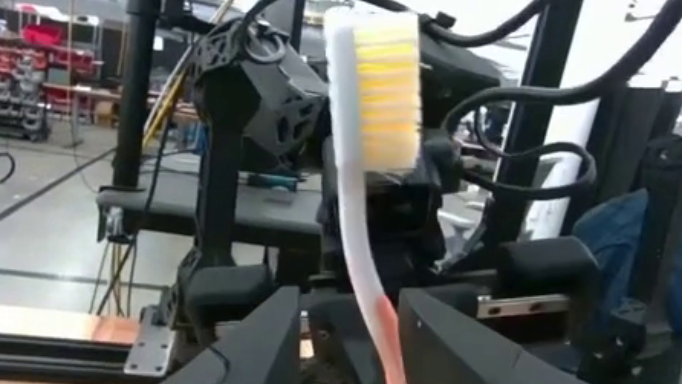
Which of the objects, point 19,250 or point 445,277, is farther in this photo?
point 19,250

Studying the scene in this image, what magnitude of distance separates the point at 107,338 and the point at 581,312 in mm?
618

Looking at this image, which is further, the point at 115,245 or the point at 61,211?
the point at 61,211

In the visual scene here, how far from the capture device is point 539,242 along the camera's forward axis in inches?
9.43

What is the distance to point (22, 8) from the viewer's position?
4705 millimetres

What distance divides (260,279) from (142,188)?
0.773 m

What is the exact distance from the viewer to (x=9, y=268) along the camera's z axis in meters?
2.523

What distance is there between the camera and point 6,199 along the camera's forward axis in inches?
138.46

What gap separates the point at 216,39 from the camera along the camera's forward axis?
510 millimetres

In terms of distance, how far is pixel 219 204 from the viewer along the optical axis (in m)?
0.564

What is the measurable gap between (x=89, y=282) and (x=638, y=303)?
259.1 cm

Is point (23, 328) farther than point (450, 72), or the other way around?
point (23, 328)

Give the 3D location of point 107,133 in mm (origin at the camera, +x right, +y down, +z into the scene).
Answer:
(-2582, -642, 5333)

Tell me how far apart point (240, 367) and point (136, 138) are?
92.3cm

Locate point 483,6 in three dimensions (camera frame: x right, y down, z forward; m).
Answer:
(1.259, -1.639, 4.590)

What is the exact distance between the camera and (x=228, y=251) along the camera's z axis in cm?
57.7

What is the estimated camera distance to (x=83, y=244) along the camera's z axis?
10.006 ft
